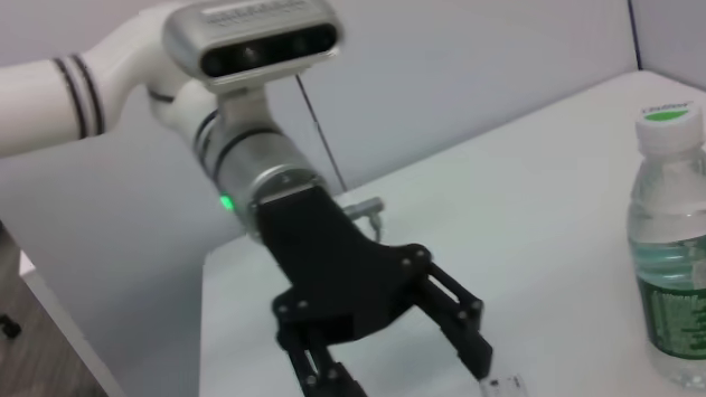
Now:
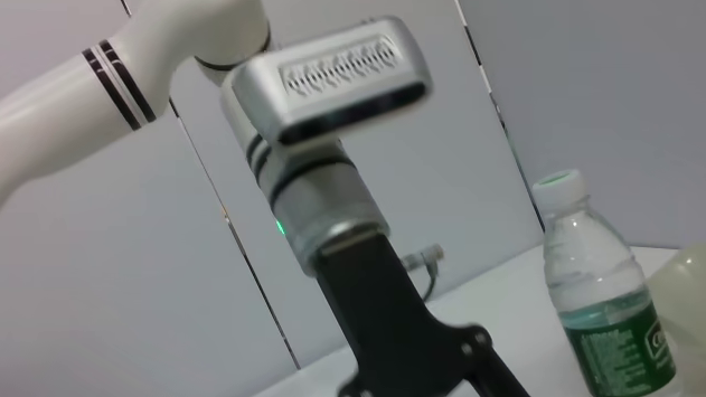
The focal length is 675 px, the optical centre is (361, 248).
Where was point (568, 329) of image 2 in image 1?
[639, 278]
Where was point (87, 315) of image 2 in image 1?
[127, 122]
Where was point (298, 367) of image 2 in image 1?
[344, 189]
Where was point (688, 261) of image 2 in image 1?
out of view
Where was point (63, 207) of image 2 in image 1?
[93, 1]
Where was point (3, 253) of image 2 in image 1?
[34, 50]
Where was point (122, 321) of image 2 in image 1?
[163, 130]
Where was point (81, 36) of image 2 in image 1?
out of view
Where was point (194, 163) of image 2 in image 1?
out of view
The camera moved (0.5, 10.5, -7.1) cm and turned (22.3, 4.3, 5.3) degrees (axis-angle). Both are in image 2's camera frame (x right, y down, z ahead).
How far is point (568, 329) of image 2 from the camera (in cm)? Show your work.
In image 1: (639, 278)
Lens distortion: small
Corrected for the turn = (639, 278) rotated by (-22.3, -4.3, -5.3) degrees = (617, 528)
Parallax in y = 528 - 329 = 199 px
Pixels from centre = 528 - 248 = 280 px
Depth = (focal length * move down - pixels from centre * move ahead) / parallax = (675 * 10.5 - 280 * (-7.1)) / 199 = (7087.5 - (-1988)) / 199 = 9075.5 / 199 = 45.6 cm
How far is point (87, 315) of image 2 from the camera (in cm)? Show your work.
In image 1: (127, 122)
Lens distortion: small
Corrected for the turn = (127, 122) rotated by (-22.3, -4.3, -5.3) degrees = (67, 414)
Parallax in y = 414 - 315 = 99 px
Pixels from centre = 414 - 248 = 166 px
Depth = (focal length * move down - pixels from centre * move ahead) / parallax = (675 * 10.5 - 166 * (-7.1)) / 99 = (7087.5 - (-1178.6)) / 99 = 8266.1 / 99 = 83.5 cm
